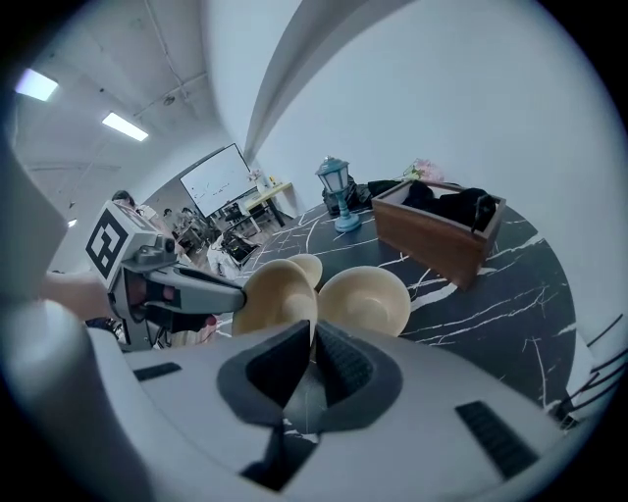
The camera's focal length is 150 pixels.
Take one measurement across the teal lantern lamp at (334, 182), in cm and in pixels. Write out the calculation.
True size ≈ 19.1 cm
Edge pixels: (329, 155), (345, 231)
Size in pixels = √((345 − 329)² + (231 − 155)²) = 78 px
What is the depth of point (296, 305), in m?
0.151
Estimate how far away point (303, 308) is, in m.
0.146
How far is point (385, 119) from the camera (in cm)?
41.3
